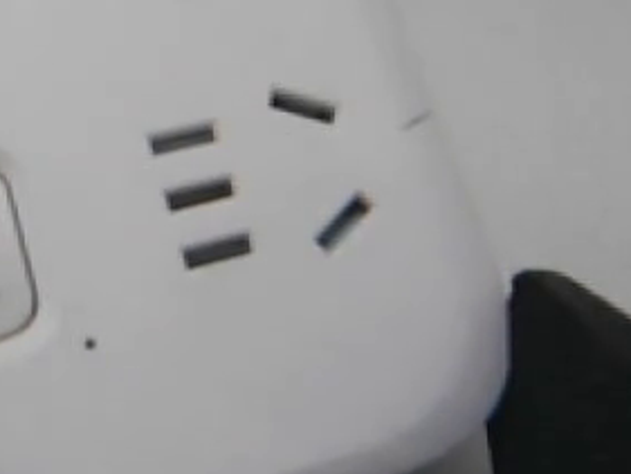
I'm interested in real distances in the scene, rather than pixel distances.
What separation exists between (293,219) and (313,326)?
1.0 centimetres

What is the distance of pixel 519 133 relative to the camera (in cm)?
15.7

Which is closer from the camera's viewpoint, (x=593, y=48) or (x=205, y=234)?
(x=205, y=234)

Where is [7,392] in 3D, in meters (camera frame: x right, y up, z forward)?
(-0.026, -0.013, 0.094)

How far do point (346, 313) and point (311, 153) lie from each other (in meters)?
0.01

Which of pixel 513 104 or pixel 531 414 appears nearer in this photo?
pixel 531 414

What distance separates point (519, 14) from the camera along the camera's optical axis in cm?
16.2

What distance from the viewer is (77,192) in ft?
0.33

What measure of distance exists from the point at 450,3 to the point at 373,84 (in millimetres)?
54

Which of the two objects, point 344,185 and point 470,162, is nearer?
point 344,185

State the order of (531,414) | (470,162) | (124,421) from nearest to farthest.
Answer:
(124,421) → (531,414) → (470,162)

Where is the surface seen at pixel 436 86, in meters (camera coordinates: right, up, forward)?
(0.017, 0.021, 0.155)

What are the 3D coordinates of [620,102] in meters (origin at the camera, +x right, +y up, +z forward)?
(0.042, 0.019, 0.162)

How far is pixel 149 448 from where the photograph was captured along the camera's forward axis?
0.10m

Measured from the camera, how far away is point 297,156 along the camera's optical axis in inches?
4.17

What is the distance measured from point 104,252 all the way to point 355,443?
1.08 inches

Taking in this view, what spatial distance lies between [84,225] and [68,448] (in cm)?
1.9

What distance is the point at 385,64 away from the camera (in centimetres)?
11.1

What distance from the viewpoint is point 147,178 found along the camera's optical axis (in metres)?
0.10

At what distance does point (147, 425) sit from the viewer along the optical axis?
0.317ft

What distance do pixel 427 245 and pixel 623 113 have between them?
66 millimetres

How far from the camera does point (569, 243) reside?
155 millimetres

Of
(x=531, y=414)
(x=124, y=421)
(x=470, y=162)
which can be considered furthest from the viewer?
(x=470, y=162)
